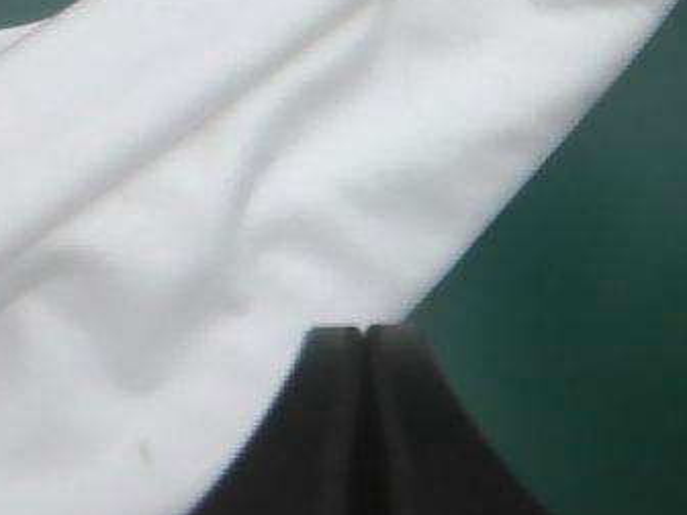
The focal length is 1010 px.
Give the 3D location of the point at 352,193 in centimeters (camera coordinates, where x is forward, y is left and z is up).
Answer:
(30.4, -0.3, 1.9)

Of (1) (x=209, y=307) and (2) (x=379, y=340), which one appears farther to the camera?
(1) (x=209, y=307)

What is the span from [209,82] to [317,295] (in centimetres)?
6.8

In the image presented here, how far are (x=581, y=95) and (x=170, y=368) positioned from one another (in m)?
0.167

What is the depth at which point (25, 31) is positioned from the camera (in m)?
0.280

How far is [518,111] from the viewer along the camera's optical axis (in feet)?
1.069

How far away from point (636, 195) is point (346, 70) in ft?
0.383

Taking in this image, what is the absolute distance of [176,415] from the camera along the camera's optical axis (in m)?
0.269

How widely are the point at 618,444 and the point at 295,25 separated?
0.163 metres

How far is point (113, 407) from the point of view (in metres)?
0.264

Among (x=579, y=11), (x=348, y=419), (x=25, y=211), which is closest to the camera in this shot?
(x=348, y=419)

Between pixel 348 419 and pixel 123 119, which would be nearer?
pixel 348 419

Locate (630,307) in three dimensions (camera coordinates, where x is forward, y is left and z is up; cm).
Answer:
(33.9, -9.5, -1.6)

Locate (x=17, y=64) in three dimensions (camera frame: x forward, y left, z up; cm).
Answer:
(26.0, 8.5, 5.0)

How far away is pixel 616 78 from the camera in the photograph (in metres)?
0.364

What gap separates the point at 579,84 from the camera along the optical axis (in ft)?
1.116

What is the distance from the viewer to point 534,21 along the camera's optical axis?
339mm

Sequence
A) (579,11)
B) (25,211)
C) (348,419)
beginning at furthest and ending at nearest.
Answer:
(579,11)
(25,211)
(348,419)

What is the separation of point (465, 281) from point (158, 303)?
0.098 meters

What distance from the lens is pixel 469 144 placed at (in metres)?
0.317

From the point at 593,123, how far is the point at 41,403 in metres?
0.206

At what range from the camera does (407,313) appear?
305 mm

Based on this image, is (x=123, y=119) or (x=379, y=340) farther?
(x=123, y=119)
